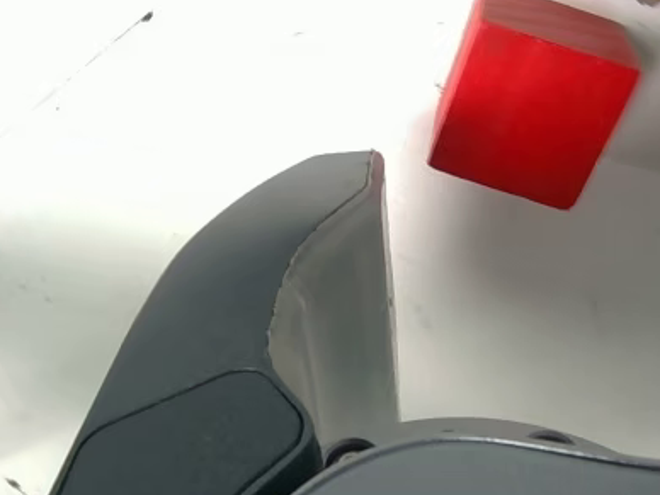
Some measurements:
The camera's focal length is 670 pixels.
> Is the red cube seen at <534, 94> nearer than 11 in to the camera or not?
A) Yes B) No
A)
> Between the spot at <293, 79> and the red cube seen at <534, 94>, what's the distance?
A) 2 in B) 3 in
B)
> checking depth order, the spot at <148, 368> or the spot at <155, 221> nearer the camera?
A) the spot at <155, 221> B) the spot at <148, 368>
B)
> More than 4 in between the camera and the spot at <517, 53>?
A) No B) Yes
B)
> Where along the depth axis is the spot at <153, 177>, counting from the camera?
A) 3 in B) 6 in C) 9 in
C)
